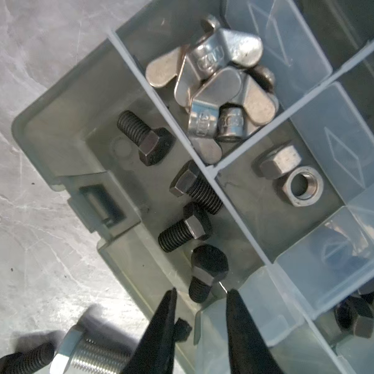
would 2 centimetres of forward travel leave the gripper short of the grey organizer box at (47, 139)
Yes

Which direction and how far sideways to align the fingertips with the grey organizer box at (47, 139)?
8.1 centimetres to the left

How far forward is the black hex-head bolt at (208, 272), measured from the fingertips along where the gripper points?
2.6 centimetres

